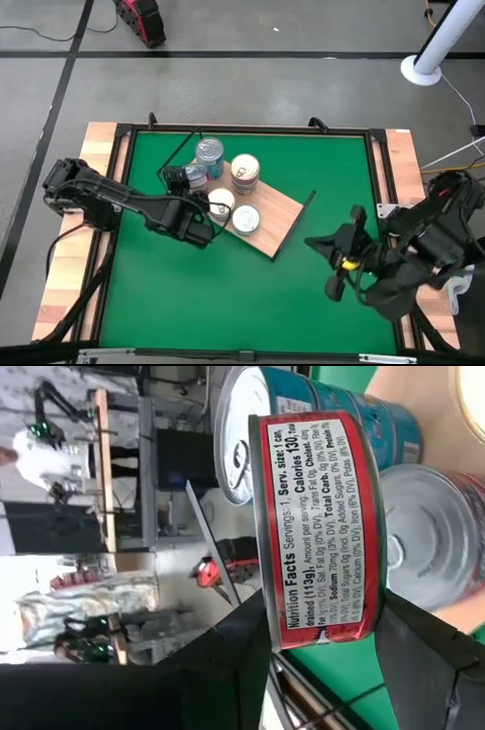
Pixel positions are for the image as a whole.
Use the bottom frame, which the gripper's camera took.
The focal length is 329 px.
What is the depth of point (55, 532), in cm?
290.9
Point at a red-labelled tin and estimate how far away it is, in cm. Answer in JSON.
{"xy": [315, 529], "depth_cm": 8.0}
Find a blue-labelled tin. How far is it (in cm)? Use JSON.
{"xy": [367, 411], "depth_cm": 20.2}
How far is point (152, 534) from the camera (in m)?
2.732
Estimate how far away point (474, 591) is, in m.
0.168
